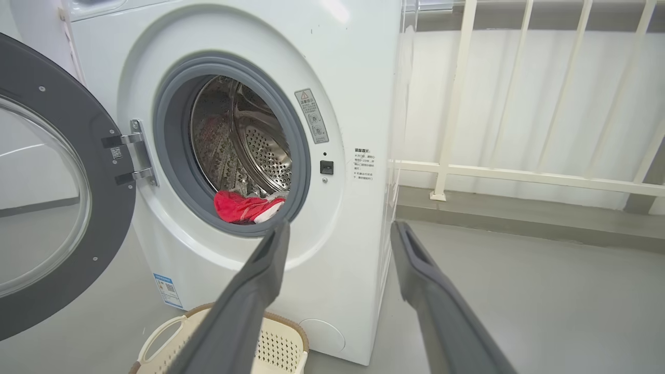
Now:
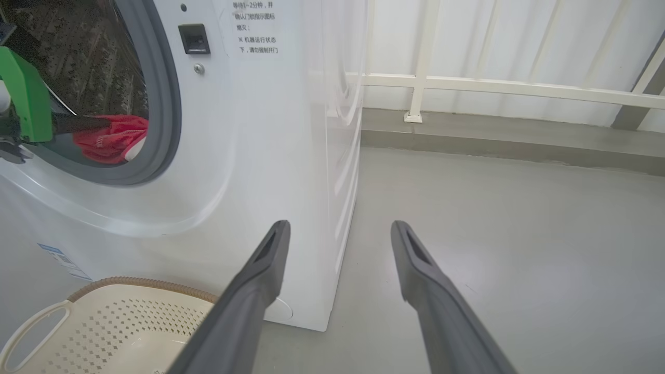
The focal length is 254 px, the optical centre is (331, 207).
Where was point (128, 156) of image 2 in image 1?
[256, 220]
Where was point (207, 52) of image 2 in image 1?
[331, 173]
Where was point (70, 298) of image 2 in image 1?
[187, 314]
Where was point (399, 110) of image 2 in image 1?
[425, 188]
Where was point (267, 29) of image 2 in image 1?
[369, 170]
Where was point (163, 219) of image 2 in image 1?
hidden
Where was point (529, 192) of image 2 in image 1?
[545, 267]
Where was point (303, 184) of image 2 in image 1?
[372, 244]
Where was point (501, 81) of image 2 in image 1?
[513, 171]
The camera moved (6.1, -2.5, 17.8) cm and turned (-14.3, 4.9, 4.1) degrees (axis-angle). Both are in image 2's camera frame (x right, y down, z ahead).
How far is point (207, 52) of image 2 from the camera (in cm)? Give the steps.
Same point in image 1: (331, 173)
Lens distortion: small
With the camera's turn undone = (331, 173) rotated by (14.3, -4.9, -4.1) degrees = (303, 105)
Shift in x = 303 - 207 = 96 px
Pixels from centre = 303 - 331 = -28 px
Depth = (focal length * move right - pixels from centre * move ahead) / shift = (254 * 6.1 - (-28) * 17.8) / 96 = (1549.4 - (-498.4)) / 96 = 2047.8 / 96 = 21.3 cm
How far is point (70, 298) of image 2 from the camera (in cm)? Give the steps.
Same point in image 1: (187, 314)
Lens distortion: too large to triangulate
Depth by eye ~ 38.1 cm
